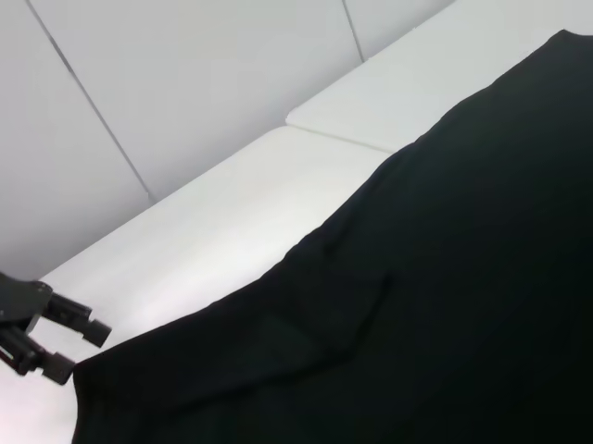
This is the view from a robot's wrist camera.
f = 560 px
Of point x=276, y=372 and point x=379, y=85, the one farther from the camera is point x=379, y=85.
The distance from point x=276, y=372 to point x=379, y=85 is forty-eight centimetres.
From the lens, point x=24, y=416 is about forty-nine centimetres away.
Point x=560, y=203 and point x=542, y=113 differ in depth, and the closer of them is point x=560, y=203.
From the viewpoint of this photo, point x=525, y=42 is seventy centimetres away.
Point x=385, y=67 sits eighty-two centimetres from the camera.
